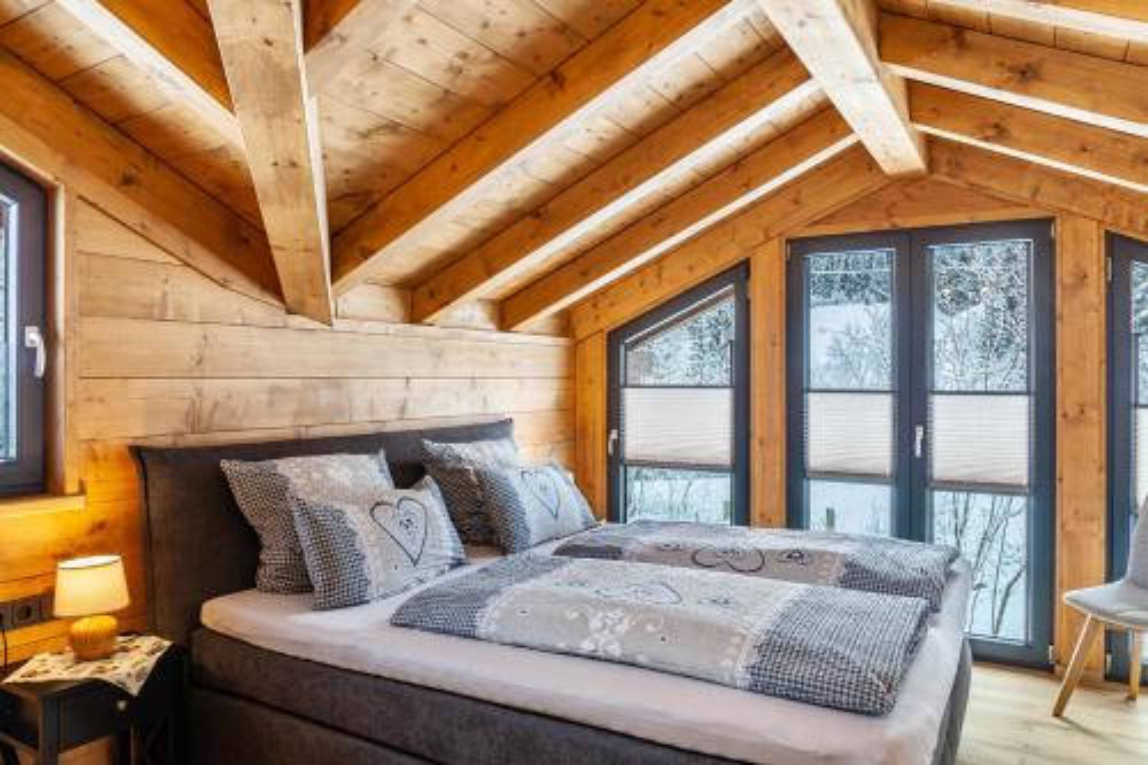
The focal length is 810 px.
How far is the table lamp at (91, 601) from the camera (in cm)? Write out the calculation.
Opposite edges: (91, 555), (91, 660)
Physical span ≈ 28.2 cm
Span in pixels = 660 - 555 = 105 px
Distance = focal length * physical span / span in pixels = 810 * 28.2 / 105 = 217.5 cm
